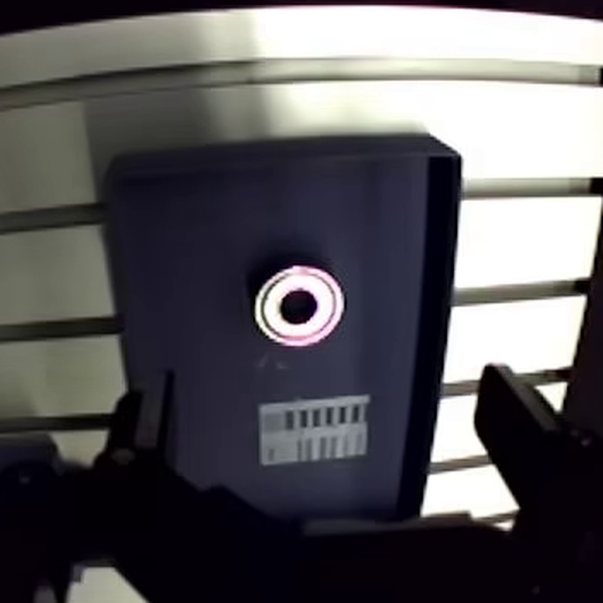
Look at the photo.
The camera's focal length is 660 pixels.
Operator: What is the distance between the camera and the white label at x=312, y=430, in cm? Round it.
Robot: 30 cm
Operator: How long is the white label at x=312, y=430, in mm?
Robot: 50 mm
